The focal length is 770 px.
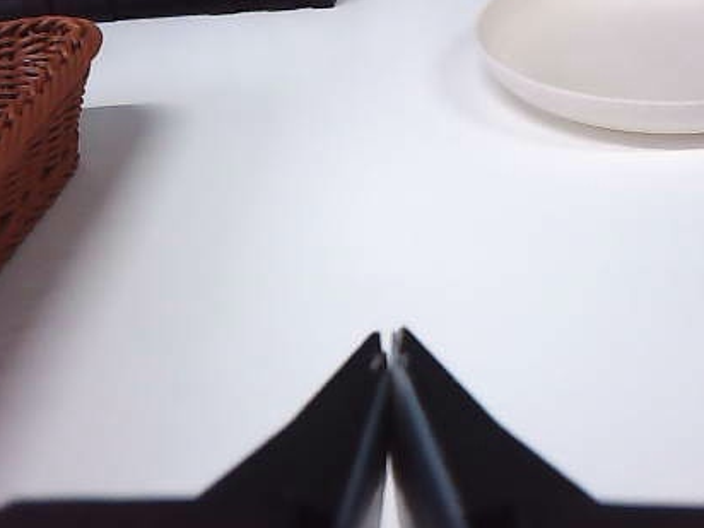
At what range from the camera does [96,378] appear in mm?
286

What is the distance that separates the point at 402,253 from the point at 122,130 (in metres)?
0.210

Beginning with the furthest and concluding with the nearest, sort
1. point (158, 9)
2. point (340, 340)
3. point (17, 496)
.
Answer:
point (158, 9) → point (340, 340) → point (17, 496)

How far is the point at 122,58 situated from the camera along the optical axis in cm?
53.1

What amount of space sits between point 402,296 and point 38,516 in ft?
0.786

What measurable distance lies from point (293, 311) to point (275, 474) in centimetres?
21.2

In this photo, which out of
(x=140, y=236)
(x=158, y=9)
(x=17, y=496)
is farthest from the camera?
(x=158, y=9)

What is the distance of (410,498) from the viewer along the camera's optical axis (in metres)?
0.108

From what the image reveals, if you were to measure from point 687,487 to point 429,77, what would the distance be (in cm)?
28.8

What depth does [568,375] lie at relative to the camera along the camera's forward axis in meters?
0.253

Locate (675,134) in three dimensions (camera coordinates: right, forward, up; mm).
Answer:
(153, 353, 61)

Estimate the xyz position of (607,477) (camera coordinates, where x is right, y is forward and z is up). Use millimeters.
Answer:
(73, 222, -61)

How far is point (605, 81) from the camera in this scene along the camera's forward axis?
1.307 ft

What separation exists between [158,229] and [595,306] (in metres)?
0.195

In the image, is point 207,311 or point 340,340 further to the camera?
point 207,311

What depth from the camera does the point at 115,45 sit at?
1.810 ft

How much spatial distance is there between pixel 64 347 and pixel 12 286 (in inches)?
2.13

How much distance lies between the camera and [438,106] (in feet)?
1.350

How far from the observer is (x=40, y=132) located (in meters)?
0.335

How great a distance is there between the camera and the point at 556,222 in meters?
0.315

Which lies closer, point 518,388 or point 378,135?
point 518,388

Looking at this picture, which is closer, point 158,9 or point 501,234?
point 501,234

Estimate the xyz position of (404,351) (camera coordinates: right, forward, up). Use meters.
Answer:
(0.008, 0.122, -0.014)
